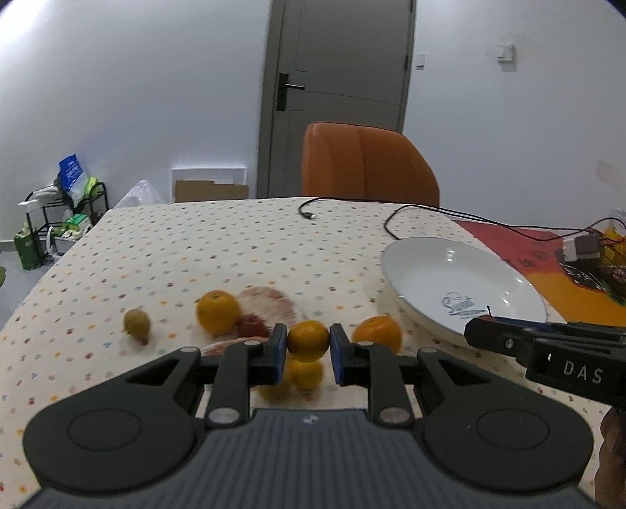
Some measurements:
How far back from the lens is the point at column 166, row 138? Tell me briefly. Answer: Looks like 144.0 cm.
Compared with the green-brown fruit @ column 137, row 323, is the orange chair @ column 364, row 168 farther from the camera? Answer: Yep.
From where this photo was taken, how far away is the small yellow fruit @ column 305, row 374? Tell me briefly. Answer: Roughly 19.1 cm.
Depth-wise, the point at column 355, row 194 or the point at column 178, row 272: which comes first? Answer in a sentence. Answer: It's the point at column 178, row 272.
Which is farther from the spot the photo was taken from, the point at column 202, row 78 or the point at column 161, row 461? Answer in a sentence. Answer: The point at column 202, row 78 is deeper.
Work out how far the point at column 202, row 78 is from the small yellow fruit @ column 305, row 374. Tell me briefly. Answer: 168.3 cm or so.
